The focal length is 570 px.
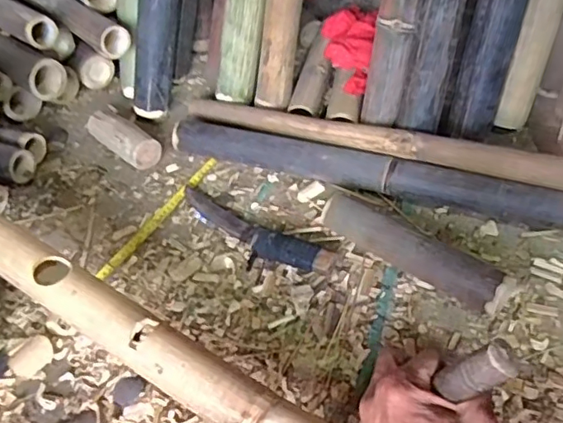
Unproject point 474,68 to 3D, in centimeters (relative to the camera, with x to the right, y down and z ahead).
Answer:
(28.5, -21.2, 83.7)

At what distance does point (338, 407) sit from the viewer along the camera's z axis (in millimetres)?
663

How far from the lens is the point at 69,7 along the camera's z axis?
102.0cm

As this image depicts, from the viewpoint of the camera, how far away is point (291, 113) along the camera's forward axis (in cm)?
95.4

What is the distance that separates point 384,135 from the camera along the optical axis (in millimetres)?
845

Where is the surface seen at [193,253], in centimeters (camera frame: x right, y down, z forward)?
(-13.1, 6.2, 84.6)

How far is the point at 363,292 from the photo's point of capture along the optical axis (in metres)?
0.761

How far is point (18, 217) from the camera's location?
0.945m

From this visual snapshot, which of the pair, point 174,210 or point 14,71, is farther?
point 14,71

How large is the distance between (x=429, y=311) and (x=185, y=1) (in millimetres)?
681

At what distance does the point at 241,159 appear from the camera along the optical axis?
93.2 centimetres

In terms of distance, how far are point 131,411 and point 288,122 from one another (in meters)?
0.497

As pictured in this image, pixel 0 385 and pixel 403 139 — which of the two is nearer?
pixel 0 385

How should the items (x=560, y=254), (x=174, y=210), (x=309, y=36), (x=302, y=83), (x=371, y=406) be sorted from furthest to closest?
(x=309, y=36)
(x=302, y=83)
(x=174, y=210)
(x=560, y=254)
(x=371, y=406)

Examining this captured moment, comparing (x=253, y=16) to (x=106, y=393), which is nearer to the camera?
(x=106, y=393)

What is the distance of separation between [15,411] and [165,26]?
63.9 cm

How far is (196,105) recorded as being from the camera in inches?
39.60

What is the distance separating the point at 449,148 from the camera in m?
0.798

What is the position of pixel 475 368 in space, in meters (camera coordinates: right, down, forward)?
(0.125, 0.101, 0.365)

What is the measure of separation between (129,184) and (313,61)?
39.8cm

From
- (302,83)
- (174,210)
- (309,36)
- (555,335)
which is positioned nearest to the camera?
(555,335)

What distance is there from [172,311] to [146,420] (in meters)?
0.157

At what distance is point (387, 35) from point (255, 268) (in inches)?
15.63
